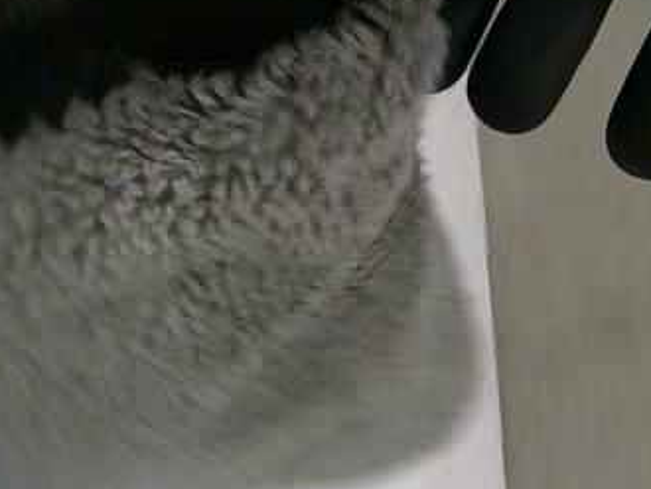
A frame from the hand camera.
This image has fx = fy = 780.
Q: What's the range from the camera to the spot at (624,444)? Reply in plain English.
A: About 61.7 centimetres from the camera.
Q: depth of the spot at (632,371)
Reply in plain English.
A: Maybe 62.7 centimetres.
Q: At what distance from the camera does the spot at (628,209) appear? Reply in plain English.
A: I'd say 65.9 centimetres.
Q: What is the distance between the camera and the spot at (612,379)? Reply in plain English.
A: Close to 63.4 centimetres.
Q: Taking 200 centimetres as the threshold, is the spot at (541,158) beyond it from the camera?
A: no
